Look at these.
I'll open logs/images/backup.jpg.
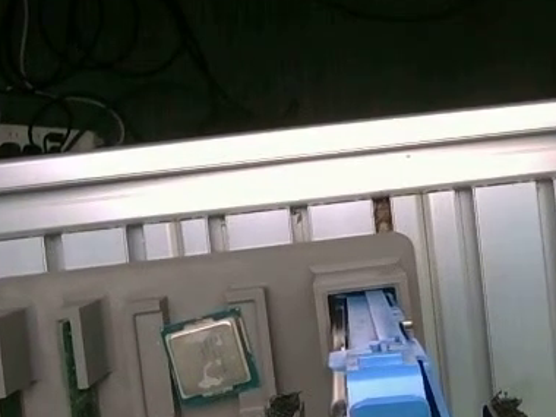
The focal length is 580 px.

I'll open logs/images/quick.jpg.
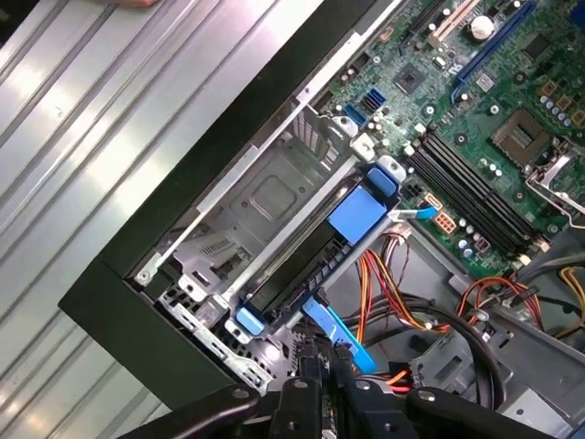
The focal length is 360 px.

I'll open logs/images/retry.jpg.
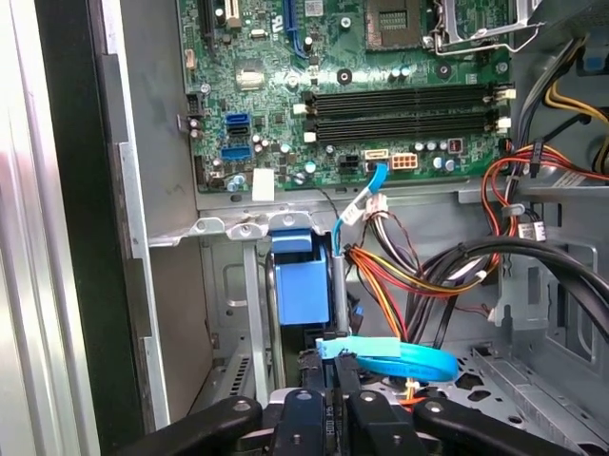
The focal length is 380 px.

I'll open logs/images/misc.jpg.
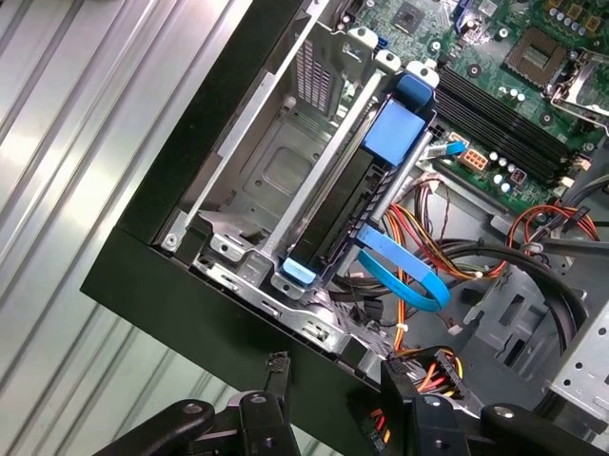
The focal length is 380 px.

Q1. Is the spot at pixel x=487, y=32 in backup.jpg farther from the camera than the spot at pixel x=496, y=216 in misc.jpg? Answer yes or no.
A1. Yes

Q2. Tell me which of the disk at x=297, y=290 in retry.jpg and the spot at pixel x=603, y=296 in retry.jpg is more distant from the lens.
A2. spot at pixel x=603, y=296 in retry.jpg

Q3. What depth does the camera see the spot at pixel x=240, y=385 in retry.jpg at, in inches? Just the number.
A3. 10.2

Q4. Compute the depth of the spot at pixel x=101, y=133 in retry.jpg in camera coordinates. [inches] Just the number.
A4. 5.4

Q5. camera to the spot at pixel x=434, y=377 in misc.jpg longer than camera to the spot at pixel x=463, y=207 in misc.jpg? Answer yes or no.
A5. No

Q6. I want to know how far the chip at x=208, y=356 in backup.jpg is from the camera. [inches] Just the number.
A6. 10.4

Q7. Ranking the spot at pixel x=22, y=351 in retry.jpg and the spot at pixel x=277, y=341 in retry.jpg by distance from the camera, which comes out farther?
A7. spot at pixel x=22, y=351 in retry.jpg

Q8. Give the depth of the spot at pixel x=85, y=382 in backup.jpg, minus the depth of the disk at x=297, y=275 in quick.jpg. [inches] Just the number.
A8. 2.1

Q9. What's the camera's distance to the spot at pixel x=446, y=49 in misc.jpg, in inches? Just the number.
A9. 12.8

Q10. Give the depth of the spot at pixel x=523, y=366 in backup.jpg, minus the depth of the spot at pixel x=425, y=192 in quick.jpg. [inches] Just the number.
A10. -2.7

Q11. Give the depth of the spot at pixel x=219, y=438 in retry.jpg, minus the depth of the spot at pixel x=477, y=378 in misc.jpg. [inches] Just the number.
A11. -7.8

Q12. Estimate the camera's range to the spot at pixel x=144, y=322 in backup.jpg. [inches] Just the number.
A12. 10.7

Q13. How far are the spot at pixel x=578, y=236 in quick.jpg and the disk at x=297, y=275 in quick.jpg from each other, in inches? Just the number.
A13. 12.0

